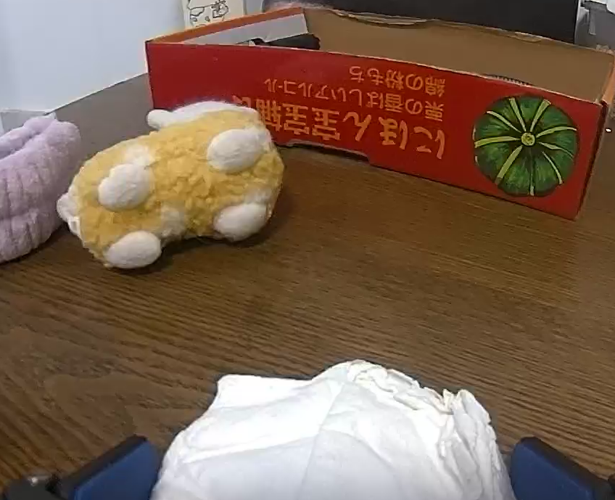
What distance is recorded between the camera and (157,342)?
0.199 metres

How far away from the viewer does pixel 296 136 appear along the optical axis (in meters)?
0.354

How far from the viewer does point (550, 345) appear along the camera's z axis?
192 mm

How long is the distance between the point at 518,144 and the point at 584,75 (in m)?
0.224

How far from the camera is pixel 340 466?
10.6 cm

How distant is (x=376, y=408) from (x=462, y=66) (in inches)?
17.55

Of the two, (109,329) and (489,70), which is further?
(489,70)

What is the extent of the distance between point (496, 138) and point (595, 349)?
0.443 feet

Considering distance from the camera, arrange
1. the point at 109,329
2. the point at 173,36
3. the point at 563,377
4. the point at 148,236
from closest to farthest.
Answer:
the point at 563,377, the point at 109,329, the point at 148,236, the point at 173,36

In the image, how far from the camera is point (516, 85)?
25.8 cm

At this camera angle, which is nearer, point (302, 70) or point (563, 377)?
point (563, 377)

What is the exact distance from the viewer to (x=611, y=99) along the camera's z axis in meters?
0.251

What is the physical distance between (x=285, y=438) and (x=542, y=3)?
0.484 meters

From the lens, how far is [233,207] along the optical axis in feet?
0.782

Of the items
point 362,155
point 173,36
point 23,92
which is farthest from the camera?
point 23,92

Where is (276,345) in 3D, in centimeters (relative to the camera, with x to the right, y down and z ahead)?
(-1.2, 3.5, 19.7)

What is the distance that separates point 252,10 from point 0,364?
0.569 meters

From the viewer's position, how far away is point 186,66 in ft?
1.222

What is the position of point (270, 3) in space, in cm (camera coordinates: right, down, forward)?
(-4.6, -29.4, 59.4)

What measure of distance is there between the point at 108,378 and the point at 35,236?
11.5 centimetres

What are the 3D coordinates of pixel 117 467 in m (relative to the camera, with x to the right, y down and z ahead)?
(-0.040, 0.044, 0.102)

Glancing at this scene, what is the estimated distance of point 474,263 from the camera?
0.242m
